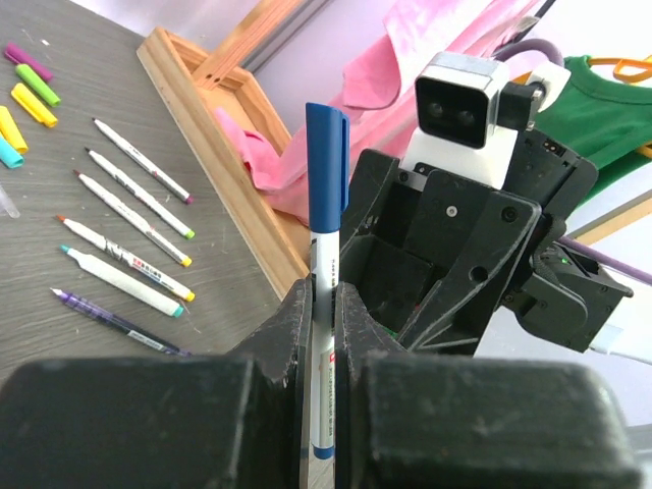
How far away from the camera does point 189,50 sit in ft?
1.968

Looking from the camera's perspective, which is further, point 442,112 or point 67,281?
point 67,281

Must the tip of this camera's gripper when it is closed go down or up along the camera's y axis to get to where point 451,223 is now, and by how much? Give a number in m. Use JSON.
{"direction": "up", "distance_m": 0.029}

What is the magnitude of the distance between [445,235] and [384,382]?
192mm

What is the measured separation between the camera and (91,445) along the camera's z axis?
0.030 m

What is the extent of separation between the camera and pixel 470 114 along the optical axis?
200mm

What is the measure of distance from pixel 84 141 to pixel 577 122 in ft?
1.701

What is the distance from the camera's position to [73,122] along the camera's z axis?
1.306 feet

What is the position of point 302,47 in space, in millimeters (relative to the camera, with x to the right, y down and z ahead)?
(-49, -398, 794)

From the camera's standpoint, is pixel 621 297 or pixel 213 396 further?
pixel 621 297

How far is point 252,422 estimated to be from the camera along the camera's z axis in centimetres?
3.8

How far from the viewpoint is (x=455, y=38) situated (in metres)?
0.331

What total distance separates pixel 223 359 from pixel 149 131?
1.717ft

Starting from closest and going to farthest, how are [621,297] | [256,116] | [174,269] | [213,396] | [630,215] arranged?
[213,396]
[621,297]
[174,269]
[630,215]
[256,116]

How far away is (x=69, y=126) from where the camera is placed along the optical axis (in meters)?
0.391

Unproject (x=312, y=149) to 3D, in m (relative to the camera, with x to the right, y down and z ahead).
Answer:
(-0.005, -0.031, 0.127)

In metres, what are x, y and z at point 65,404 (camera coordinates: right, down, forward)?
(-0.021, 0.013, 0.032)

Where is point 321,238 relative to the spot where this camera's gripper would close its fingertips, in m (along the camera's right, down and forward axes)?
(0.000, -0.019, -0.015)

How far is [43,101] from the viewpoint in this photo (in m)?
0.381

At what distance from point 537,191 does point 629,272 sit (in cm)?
12.8

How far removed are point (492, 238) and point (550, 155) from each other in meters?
0.098

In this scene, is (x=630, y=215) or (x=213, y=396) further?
(x=630, y=215)

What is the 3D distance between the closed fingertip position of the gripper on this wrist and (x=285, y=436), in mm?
93

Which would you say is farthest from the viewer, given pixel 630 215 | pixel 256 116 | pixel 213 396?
pixel 256 116

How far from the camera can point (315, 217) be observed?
0.438 ft

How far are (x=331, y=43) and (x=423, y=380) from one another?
2.764 feet

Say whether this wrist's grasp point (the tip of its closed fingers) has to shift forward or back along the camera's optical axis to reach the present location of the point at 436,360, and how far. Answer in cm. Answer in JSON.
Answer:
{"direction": "back", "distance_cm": 11.4}
